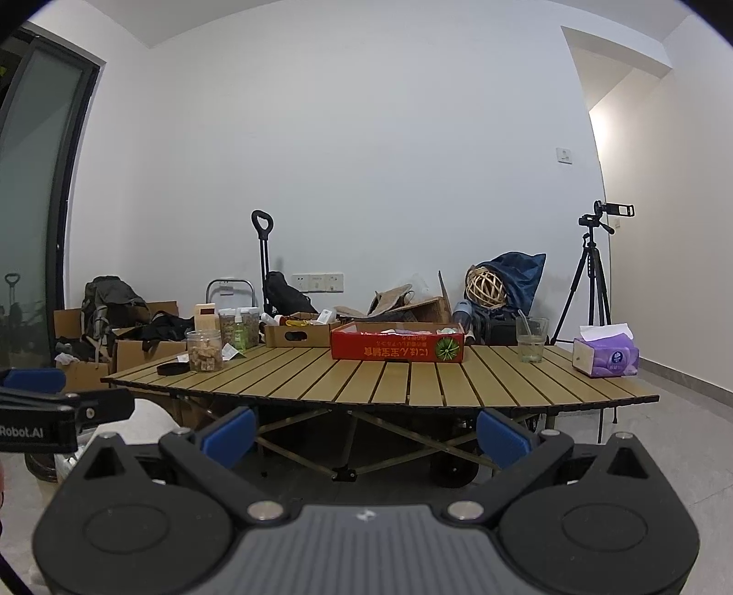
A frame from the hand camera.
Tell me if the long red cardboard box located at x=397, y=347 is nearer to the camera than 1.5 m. Yes
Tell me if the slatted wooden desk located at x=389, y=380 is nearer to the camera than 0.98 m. Yes
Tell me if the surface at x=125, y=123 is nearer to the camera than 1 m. No
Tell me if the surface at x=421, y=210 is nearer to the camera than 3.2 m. Yes
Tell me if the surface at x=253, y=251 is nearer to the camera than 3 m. Yes
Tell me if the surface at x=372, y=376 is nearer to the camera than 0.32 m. No
